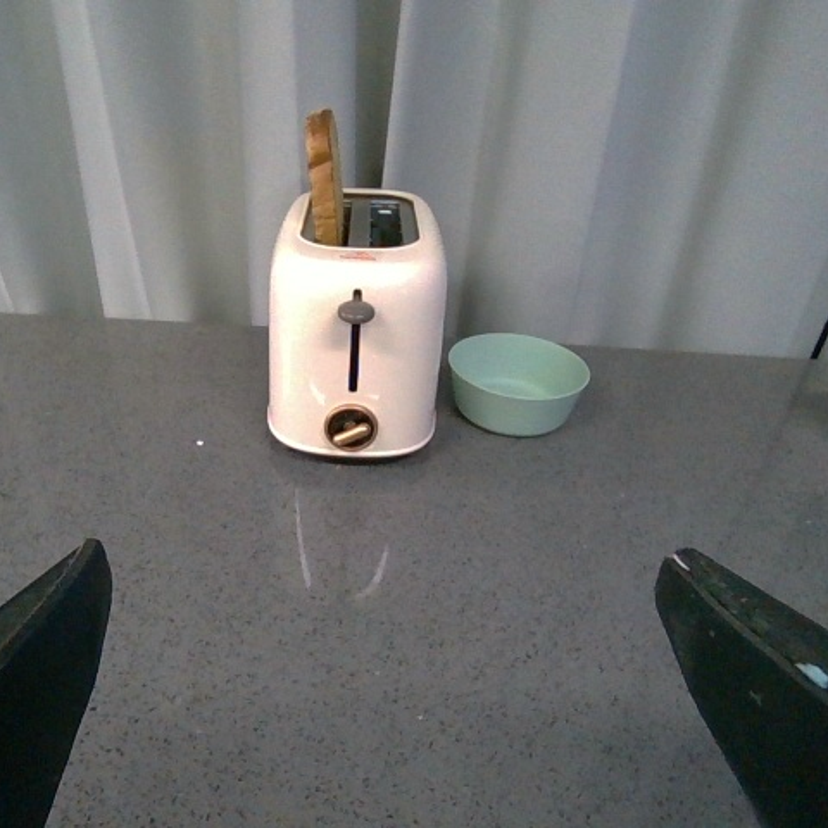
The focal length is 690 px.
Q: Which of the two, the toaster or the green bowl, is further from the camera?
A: the green bowl
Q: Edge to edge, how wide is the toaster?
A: 12.2 cm
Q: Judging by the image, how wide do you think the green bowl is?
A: 11.6 cm
